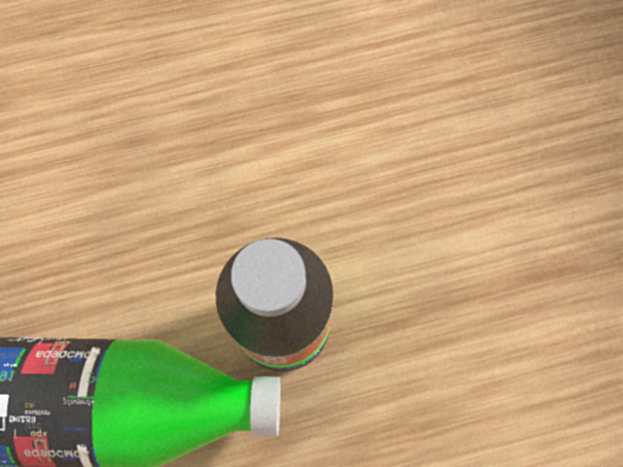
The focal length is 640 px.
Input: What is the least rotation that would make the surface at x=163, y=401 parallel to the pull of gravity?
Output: 64°
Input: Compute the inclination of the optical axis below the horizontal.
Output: 73°
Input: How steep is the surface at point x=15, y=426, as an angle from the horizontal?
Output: 22°
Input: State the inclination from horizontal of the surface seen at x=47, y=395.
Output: 3°
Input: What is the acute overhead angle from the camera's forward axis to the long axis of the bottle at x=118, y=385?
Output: 88°
